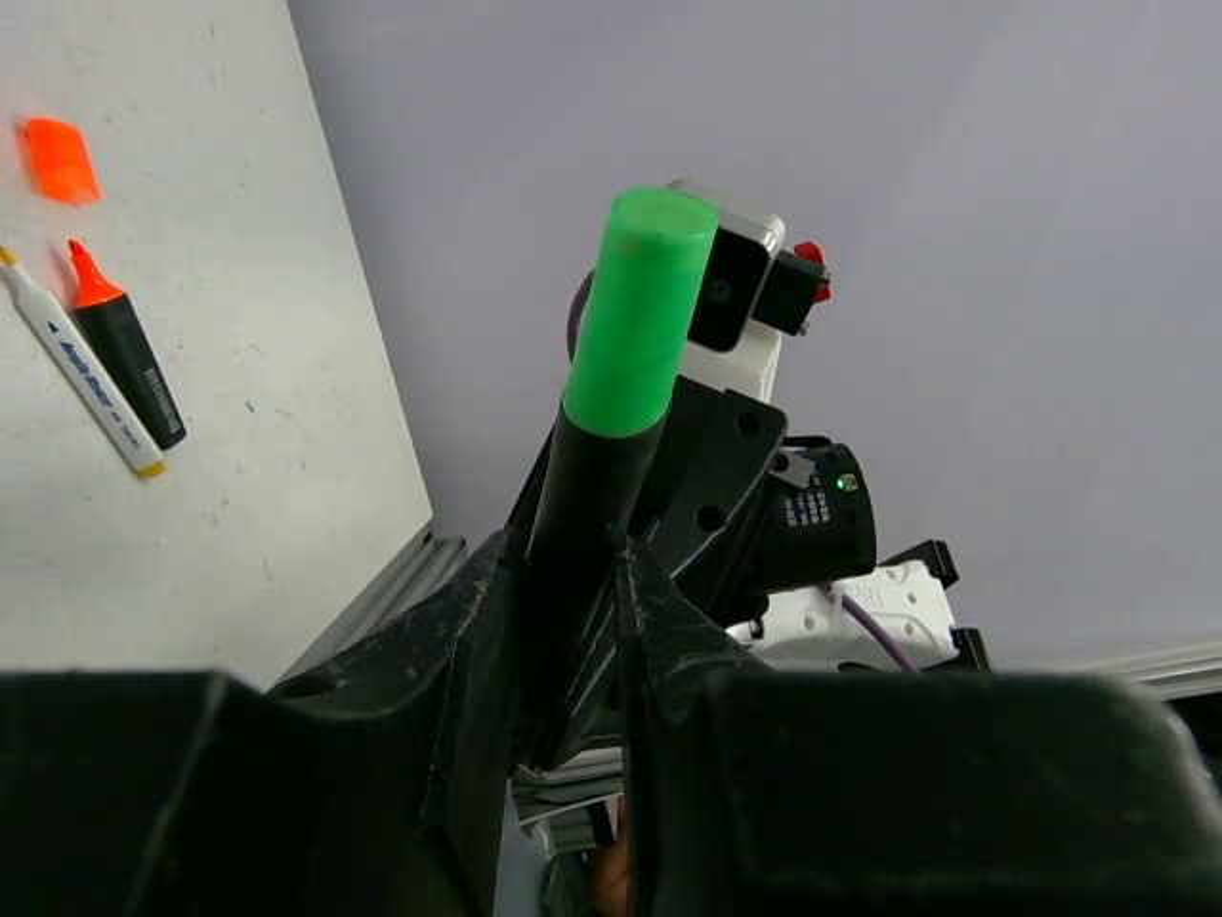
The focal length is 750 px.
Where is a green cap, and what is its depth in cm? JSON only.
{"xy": [659, 230], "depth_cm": 9.4}
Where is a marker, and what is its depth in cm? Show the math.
Pixel: (107, 319)
Edge pixels: (69, 242), (171, 446)
Size in the image = sqrt((171 - 69)**2 + (446 - 242)**2) = 228 px
Physical size ~ 9.9 cm
Distance = focal length * physical size / size in the image = 750 * 9.9 / 228 = 32.6 cm
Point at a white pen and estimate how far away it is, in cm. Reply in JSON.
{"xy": [35, 300], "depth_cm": 30.3}
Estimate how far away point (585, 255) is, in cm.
73.7
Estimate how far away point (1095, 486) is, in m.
0.772
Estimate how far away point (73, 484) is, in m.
0.311
